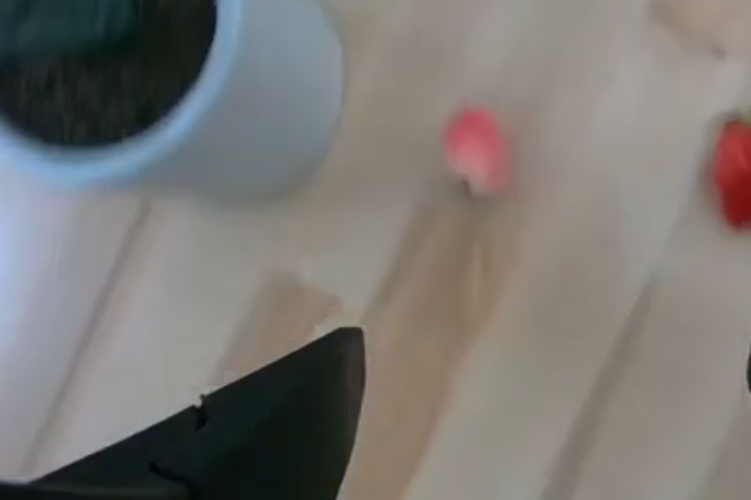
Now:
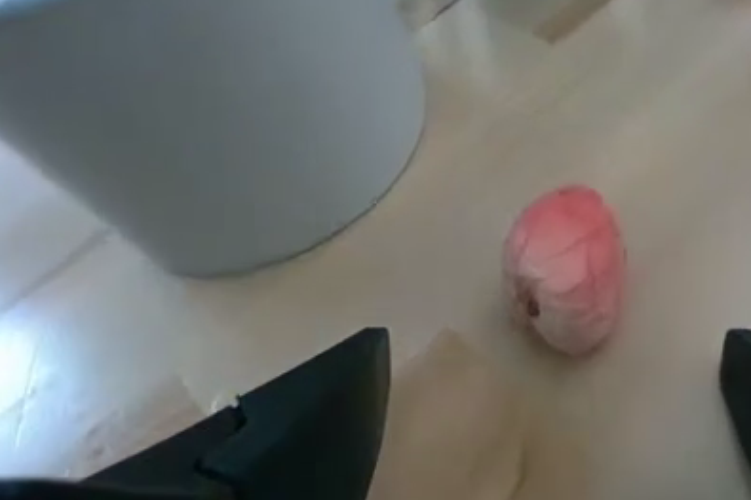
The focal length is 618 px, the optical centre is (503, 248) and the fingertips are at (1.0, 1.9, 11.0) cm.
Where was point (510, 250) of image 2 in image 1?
[445, 158]
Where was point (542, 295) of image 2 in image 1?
[471, 182]
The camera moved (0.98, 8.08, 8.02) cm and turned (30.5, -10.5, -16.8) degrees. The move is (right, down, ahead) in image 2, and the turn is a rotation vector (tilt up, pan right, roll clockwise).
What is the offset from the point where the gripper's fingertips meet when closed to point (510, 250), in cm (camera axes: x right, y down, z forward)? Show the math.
In image 1: (445, 158)
Lens distortion: small
With the camera's turn undone = (445, 158) rotated by (-30.5, 10.5, 16.8) degrees = (539, 500)
Parallax in y = 500 - 250 = 250 px
Pixels from centre = 500 - 248 = 252 px
Depth = (focal length * move down - pixels from centre * move ahead) / parallax = (618 * 8.08 - 252 * 8.02) / 250 = (4993.44 - 2021.04) / 250 = 2972.4 / 250 = 11.9 cm
Right of the camera = (x - centre x) * depth / focal length = (510 - 503) * 11.9 / 618 = 0.1 cm
Down from the camera = (y - centre y) * depth / focal length = (250 - 248) * 11.9 / 618 = 0.0 cm
Offset = (right, down, depth) - fingertips = (0.1, 0.0, 11.9) - (1.0, 1.9, 11.0) = (-0.9, -1.9, 0.9) cm
Between the fingers? no
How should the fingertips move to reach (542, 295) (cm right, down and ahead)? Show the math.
In image 1: (471, 182)
Lens distortion: small
With the camera's turn undone = (471, 182) rotated by (-30.5, 10.5, 16.8) degrees = (558, 536)
Parallax in y = 536 - 295 = 241 px
Pixels from centre = 536 - 248 = 288 px
Depth = (focal length * move down - pixels from centre * move ahead) / parallax = (618 * 8.08 - 288 * 8.02) / 241 = (4993.44 - 2309.76) / 241 = 2683.68 / 241 = 11.1 cm
Right of the camera = (x - centre x) * depth / focal length = (542 - 503) * 11.1 / 618 = 0.7 cm
Down from the camera = (y - centre y) * depth / focal length = (295 - 248) * 11.1 / 618 = 0.8 cm
Offset = (right, down, depth) - fingertips = (0.7, 0.8, 11.1) - (1.0, 1.9, 11.0) = (-0.3, -1.1, 0.1) cm
Between the fingers? yes
